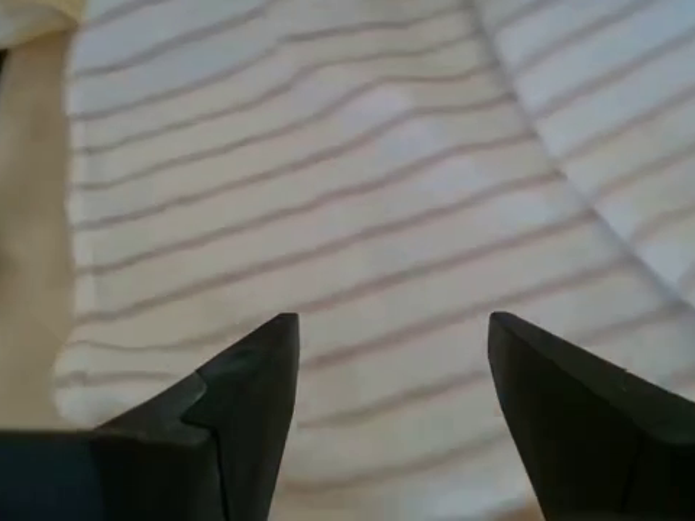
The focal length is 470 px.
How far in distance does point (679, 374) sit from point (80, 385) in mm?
319

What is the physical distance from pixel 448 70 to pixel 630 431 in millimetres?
308

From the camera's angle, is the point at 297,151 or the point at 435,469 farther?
the point at 297,151

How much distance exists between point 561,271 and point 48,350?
30.0cm

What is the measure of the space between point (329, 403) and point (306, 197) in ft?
0.413

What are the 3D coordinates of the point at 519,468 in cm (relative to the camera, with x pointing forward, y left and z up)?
(21.9, -8.1, -9.8)

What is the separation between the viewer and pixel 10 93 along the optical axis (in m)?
0.374

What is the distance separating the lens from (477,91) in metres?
0.314

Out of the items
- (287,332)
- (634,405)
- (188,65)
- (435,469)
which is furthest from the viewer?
(188,65)

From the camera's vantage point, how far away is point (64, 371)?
0.272 m

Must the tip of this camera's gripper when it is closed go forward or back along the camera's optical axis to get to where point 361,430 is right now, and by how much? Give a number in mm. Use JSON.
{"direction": "forward", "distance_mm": 127}

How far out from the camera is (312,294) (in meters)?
0.269

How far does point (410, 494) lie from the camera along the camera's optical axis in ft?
0.725

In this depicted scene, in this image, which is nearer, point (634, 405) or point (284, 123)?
point (634, 405)

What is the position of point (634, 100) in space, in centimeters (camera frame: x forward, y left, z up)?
(29.5, -18.3, 10.2)

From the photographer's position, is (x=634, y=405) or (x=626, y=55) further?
(x=626, y=55)

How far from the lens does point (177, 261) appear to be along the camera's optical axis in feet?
0.954

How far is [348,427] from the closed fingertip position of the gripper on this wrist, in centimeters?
14.4

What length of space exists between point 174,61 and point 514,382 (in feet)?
1.191

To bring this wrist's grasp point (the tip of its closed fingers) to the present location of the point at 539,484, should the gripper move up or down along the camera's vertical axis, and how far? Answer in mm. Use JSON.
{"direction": "down", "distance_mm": 22}

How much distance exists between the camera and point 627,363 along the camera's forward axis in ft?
0.763

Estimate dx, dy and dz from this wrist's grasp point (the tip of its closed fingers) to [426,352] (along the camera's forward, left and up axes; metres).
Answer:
(0.138, -0.030, -0.030)

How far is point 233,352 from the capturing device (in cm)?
8.2

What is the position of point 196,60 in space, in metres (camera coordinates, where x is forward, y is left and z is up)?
(0.359, 0.116, 0.153)

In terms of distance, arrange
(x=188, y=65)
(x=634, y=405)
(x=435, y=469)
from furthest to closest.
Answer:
(x=188, y=65), (x=435, y=469), (x=634, y=405)

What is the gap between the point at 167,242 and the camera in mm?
297
